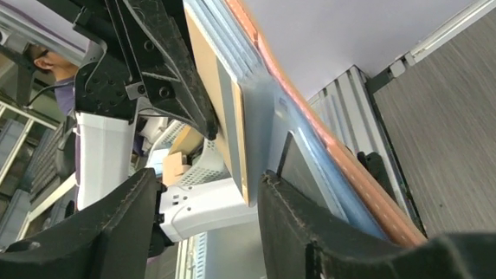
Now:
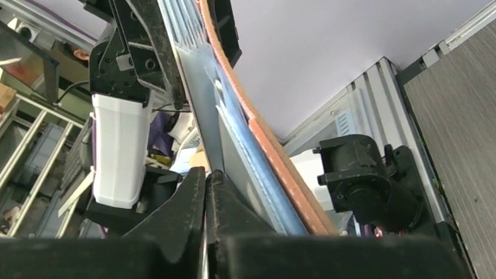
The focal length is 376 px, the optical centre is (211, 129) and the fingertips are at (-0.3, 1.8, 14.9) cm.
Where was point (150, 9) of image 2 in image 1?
[174, 43]
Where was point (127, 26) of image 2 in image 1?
[140, 56]
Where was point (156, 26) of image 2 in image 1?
[182, 60]
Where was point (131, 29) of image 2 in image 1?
[144, 59]
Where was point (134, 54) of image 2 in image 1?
[147, 83]
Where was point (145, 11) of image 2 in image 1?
[170, 46]
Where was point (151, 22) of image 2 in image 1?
[177, 57]
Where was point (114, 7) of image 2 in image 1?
[126, 38]
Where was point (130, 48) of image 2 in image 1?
[143, 78]
